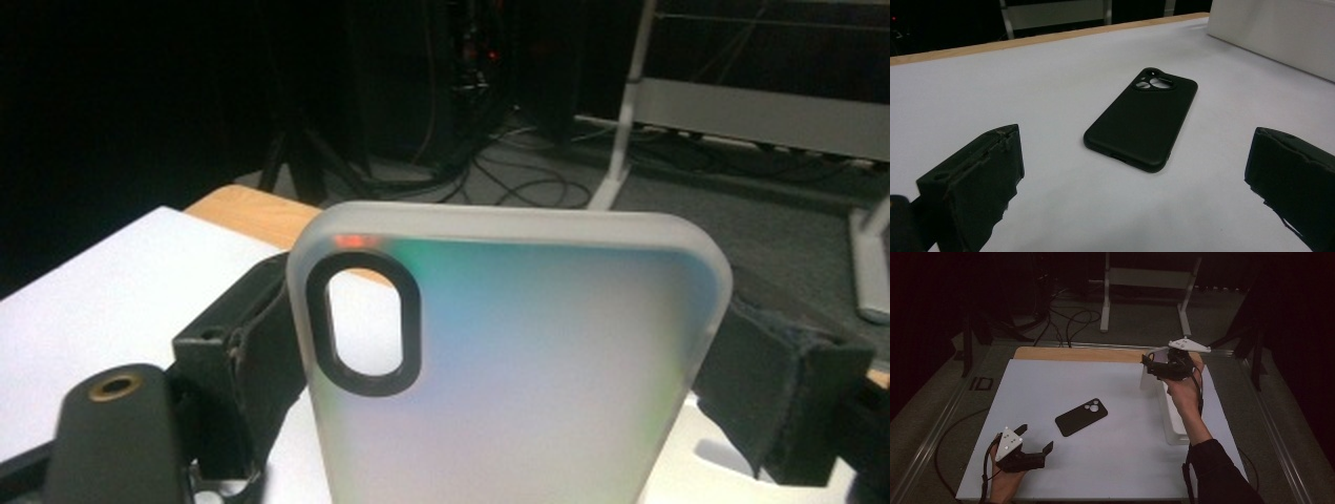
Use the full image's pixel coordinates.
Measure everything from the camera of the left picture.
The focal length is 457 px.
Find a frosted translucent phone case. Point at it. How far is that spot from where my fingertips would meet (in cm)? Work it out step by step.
Where the fingertips would meet: at (480, 286), depth ≈ 11.2 cm
Frosted translucent phone case: at (504, 369), depth ≈ 7.5 cm
Forward = object depth − fingertip depth = 7.5 − 11.2 = -3.7 cm
Right of the fingertips ≈ 0.1 cm
Down from the fingertips ≈ 1.1 cm
Total distance = √(forward² + right² + down²) = √((-3.7)² + 0.1² + 1.1²) = 3.9 cm
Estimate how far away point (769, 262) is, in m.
1.324
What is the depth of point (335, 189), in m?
1.676
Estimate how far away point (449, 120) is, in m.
1.578
